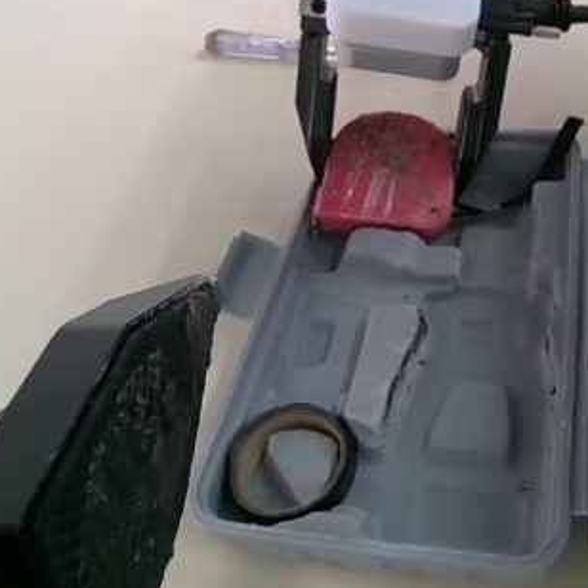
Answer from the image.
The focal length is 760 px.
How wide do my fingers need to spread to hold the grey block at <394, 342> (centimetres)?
2.1cm
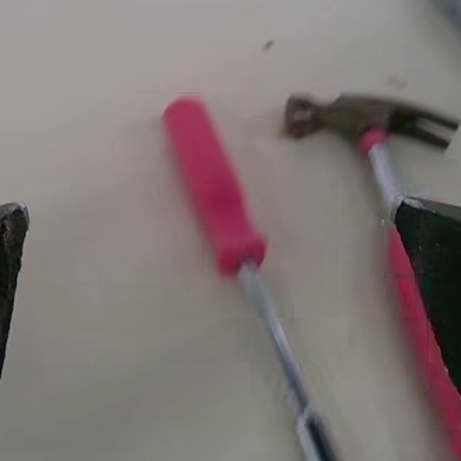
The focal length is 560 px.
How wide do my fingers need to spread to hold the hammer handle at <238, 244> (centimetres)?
1.9cm
